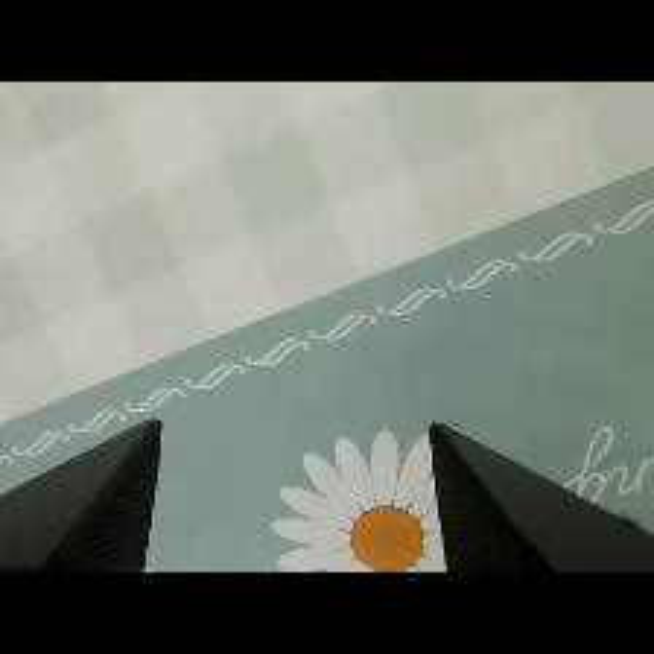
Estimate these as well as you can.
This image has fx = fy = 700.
In camera coordinates, the spot at column 515, row 109 has a depth of 0.30 metres.
Along the camera's viewing axis, the spot at column 185, row 331 is 0.35 metres out.
The segment joining the spot at column 515, row 109 and the spot at column 503, row 302 has a length of 0.09 metres.
The distance from the spot at column 366, row 179 to the spot at column 185, row 331 is 0.11 metres.
